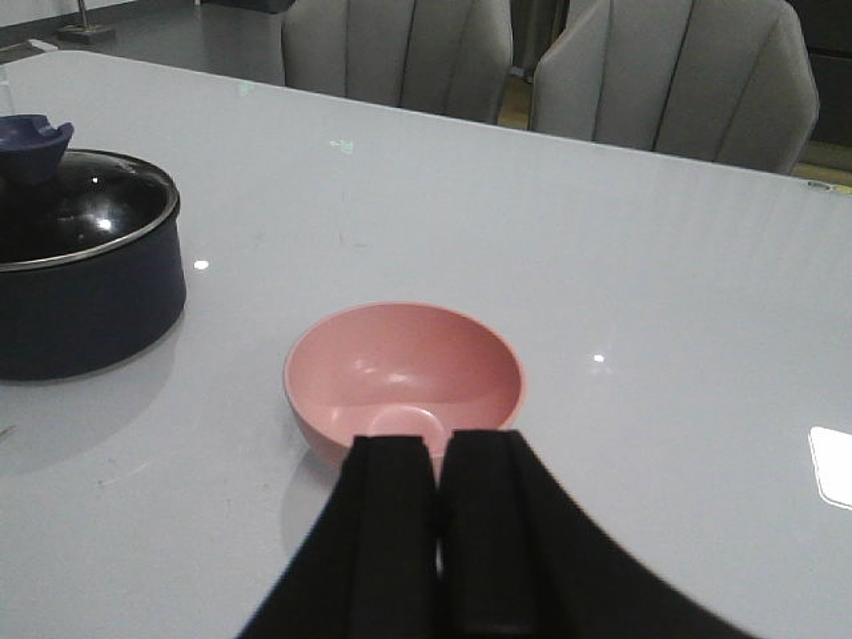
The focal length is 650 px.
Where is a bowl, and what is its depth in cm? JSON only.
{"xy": [386, 366], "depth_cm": 41.8}
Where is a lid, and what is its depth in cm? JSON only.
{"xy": [104, 199], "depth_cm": 43.6}
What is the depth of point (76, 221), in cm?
40.8
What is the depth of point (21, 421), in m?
0.390
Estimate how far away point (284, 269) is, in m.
0.549
